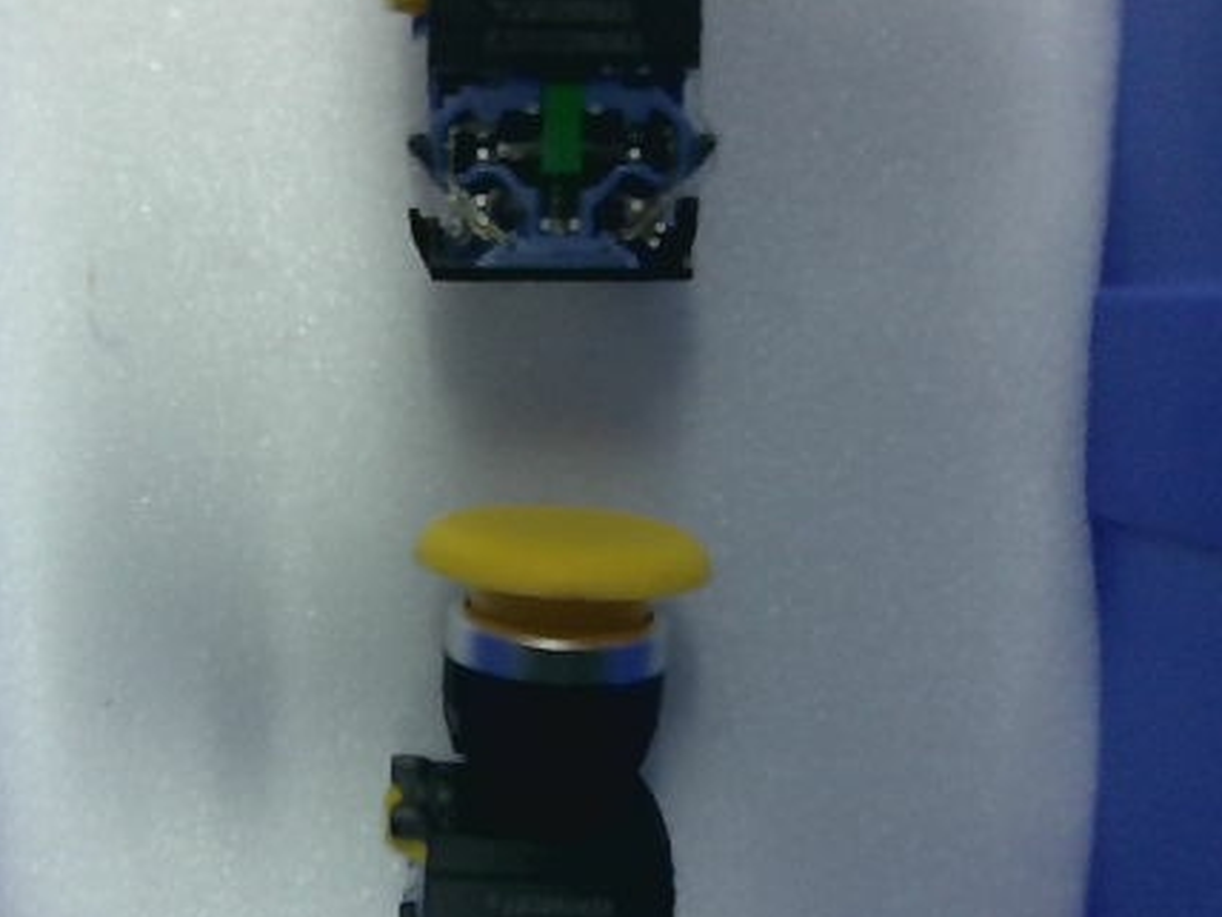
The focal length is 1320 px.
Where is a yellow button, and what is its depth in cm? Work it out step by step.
Location: (515, 549)
Edge pixels: (418, 545), (708, 561)
Apparent size = sqrt((708 - 418)**2 + (561 - 545)**2) = 290 px
True size ~ 4.0 cm
Distance = focal length * true size / apparent size = 1320 * 4.0 / 290 = 18.2 cm
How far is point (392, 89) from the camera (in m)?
0.184
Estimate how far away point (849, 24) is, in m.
0.184
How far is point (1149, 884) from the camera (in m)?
0.184
